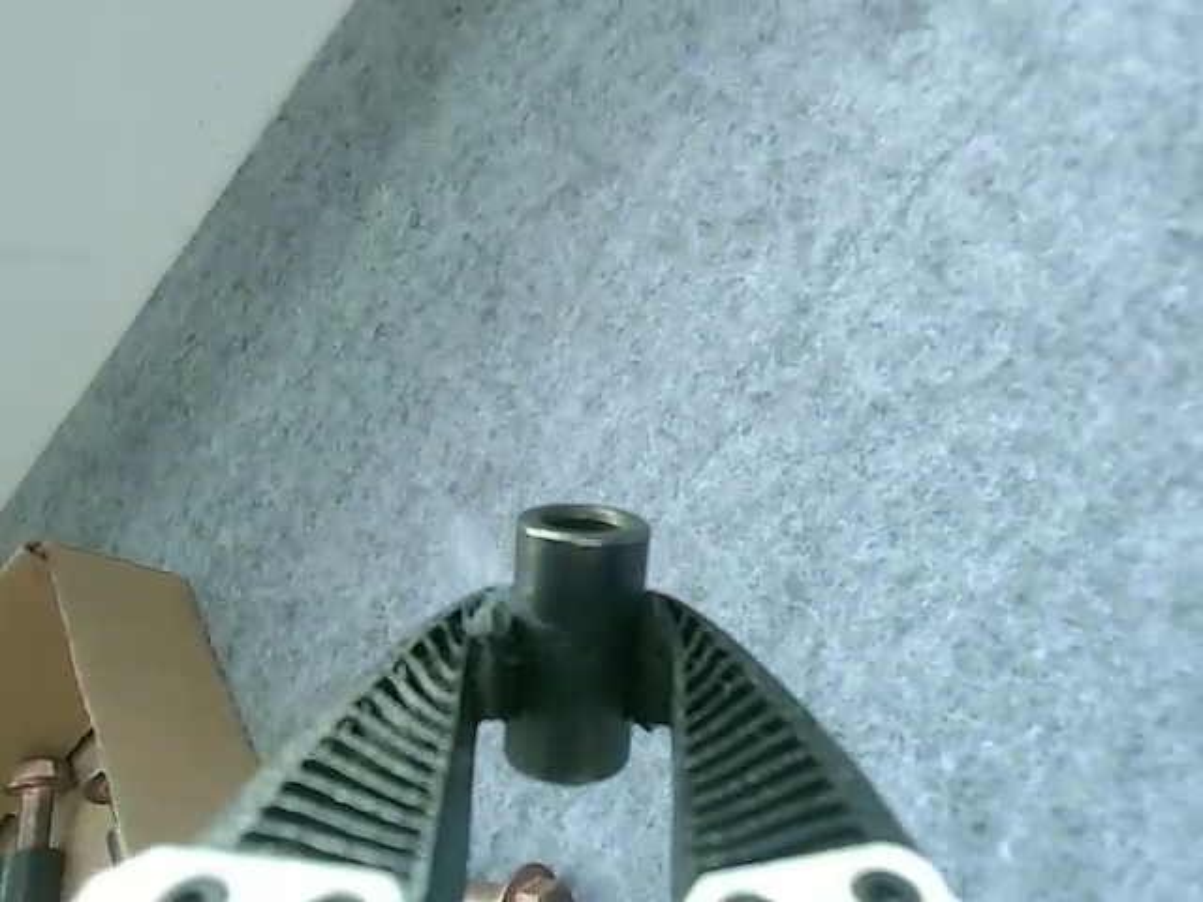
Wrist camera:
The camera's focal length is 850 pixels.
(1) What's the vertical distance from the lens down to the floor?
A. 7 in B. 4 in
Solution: A. 7 in
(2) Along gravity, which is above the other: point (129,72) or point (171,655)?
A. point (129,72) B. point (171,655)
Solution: A. point (129,72)
